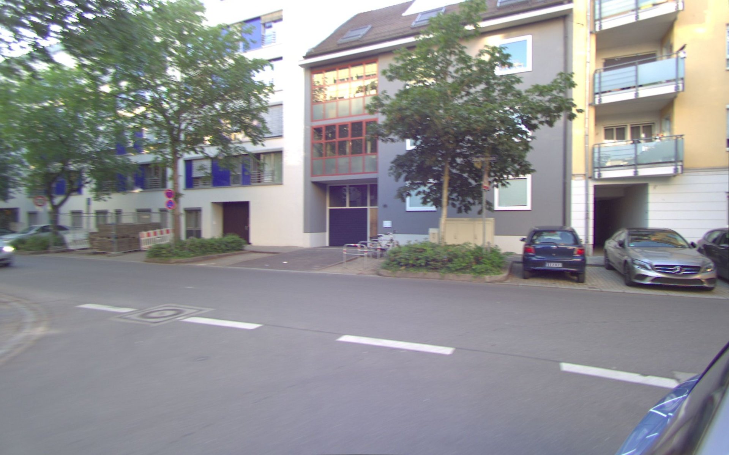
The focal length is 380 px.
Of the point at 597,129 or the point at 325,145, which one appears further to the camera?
the point at 325,145

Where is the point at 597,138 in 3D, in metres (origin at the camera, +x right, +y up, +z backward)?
(9.58, 3.27, -15.19)

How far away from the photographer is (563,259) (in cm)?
1031

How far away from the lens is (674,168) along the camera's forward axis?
1349cm

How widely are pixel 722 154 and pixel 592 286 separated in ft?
29.8

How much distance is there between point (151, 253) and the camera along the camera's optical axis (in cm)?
1659

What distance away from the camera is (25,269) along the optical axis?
12.7m

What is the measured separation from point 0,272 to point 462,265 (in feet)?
47.6

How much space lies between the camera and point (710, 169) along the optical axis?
13.7 meters

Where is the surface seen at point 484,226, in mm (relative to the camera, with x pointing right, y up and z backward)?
(4586, -115, -13861)

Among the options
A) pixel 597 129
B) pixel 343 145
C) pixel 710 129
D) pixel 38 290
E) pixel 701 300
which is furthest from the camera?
pixel 343 145

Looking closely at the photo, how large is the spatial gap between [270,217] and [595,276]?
16428 mm

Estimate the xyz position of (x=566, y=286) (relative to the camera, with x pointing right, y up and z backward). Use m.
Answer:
(5.36, -1.59, -9.78)

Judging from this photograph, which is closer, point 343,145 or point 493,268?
point 493,268

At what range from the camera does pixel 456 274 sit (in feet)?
36.0

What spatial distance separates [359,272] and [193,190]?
16.7m

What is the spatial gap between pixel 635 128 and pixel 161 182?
27483 mm

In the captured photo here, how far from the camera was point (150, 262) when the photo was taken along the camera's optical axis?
51.0 ft

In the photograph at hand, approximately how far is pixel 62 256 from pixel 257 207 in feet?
32.0

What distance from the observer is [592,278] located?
10.7 m

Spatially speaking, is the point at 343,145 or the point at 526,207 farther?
the point at 343,145

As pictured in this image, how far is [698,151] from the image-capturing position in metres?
13.8

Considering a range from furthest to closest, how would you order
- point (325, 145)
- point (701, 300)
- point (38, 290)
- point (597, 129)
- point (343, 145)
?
point (343, 145) > point (325, 145) > point (597, 129) > point (38, 290) > point (701, 300)
